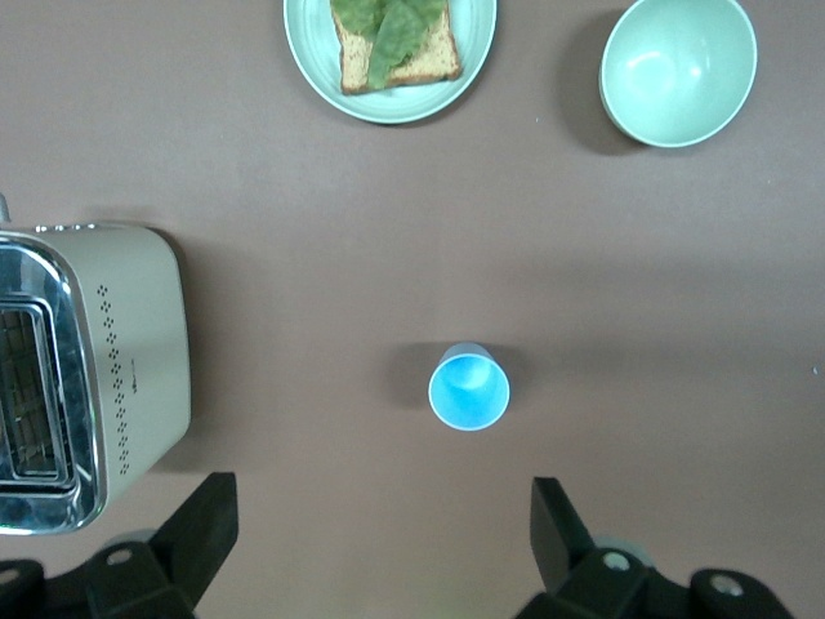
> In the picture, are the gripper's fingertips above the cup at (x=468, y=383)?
No.
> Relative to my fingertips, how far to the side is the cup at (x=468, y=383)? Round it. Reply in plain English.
Best guess: 7 centimeters to the right.
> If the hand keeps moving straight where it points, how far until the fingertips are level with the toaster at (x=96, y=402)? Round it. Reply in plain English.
About 23 centimeters.
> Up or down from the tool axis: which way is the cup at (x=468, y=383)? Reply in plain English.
In the gripper's own frame, the vertical direction toward the cup at (x=468, y=383) is down.
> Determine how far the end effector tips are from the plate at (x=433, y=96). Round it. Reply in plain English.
Estimated at 43 centimeters.
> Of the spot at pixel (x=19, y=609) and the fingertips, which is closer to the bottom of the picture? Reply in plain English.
The spot at pixel (x=19, y=609) is nearer the bottom of the picture than the fingertips.
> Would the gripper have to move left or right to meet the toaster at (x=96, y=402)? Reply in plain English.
Looks like left.
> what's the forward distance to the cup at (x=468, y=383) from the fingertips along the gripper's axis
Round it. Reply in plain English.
The cup at (x=468, y=383) is 40 centimeters ahead.
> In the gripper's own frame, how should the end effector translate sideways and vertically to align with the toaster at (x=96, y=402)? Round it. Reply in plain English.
Shift 25 centimeters to the left and 3 centimeters down.
